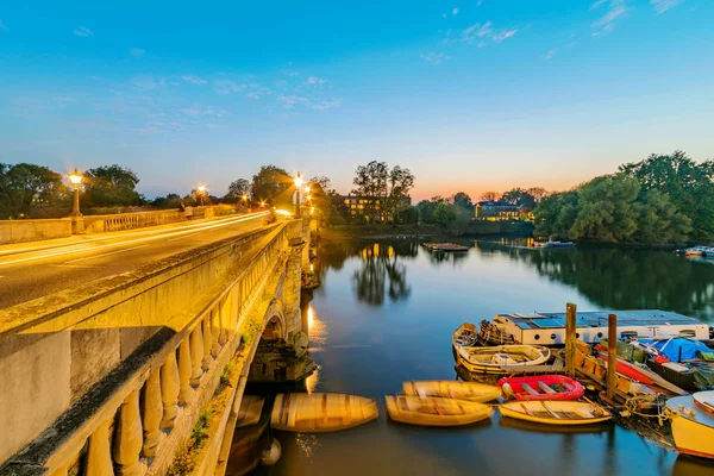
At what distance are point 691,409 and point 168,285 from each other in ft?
64.1

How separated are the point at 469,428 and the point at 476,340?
8.67 meters

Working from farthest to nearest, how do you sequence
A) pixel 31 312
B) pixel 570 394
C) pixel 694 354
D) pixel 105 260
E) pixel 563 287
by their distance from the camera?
pixel 563 287 > pixel 694 354 > pixel 570 394 > pixel 105 260 > pixel 31 312

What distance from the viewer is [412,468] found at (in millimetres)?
14438

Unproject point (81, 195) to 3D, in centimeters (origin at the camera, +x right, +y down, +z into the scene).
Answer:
(-3814, -585, 5397)

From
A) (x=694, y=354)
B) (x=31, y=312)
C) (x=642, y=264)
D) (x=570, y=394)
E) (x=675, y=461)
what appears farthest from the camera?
(x=642, y=264)

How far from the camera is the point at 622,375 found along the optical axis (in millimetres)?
19625

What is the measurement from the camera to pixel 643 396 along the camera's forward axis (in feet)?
57.3

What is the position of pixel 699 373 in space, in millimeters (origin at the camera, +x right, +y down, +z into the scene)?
(16221, 6404, 18484)

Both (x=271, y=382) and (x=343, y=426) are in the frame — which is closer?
(x=343, y=426)

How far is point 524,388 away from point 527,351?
12.5 feet

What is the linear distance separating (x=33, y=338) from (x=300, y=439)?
15.9m

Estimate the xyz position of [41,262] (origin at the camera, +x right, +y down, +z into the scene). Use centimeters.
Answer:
(-845, 65, 1042)

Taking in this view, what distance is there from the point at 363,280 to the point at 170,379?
159 ft

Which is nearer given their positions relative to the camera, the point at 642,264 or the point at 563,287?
the point at 563,287

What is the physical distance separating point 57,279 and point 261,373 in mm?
13235

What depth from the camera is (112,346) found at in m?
2.88

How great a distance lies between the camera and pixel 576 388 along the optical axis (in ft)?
59.8

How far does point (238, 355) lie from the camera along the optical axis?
23.1 feet

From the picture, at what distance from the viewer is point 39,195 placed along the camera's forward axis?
2071 inches

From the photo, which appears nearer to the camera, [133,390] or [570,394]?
[133,390]

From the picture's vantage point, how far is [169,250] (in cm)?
1434

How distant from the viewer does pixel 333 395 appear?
60.8ft
